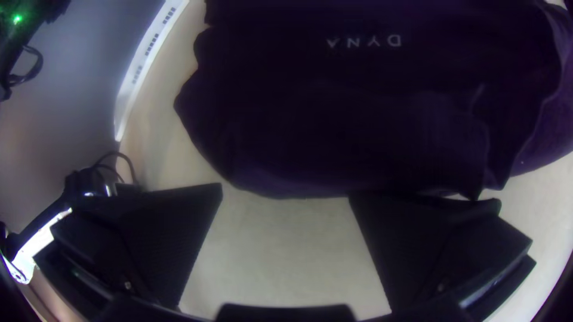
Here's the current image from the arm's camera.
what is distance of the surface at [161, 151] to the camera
It's roughly 25.6 centimetres from the lens.
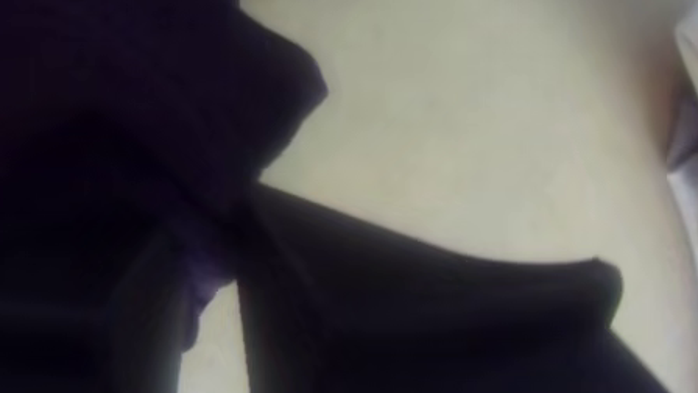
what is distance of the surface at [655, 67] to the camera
It's roughly 19.9 centimetres from the lens.
